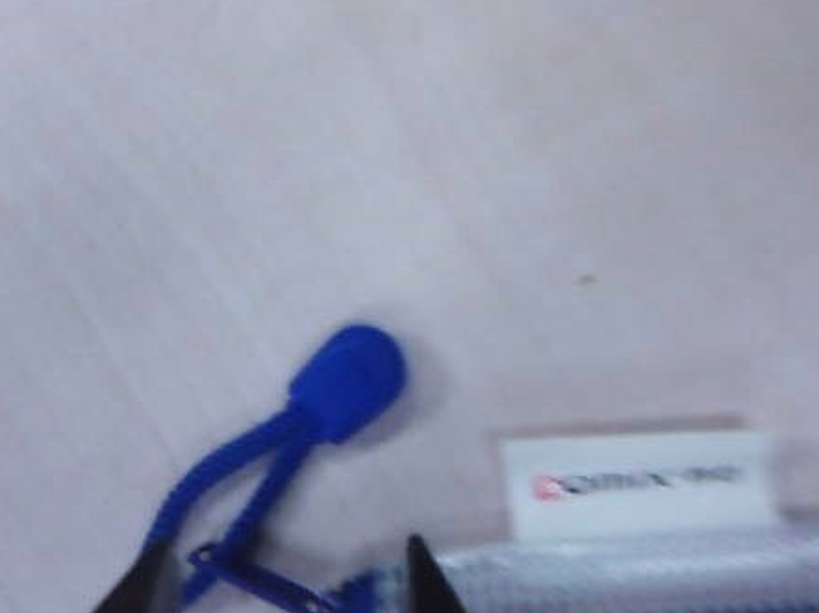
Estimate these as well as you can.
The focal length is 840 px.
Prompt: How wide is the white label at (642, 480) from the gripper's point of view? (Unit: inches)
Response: About 0.6in.

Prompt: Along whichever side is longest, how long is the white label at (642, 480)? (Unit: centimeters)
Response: About 4.1cm.

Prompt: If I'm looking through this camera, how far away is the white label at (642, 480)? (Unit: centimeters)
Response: About 13.3cm.

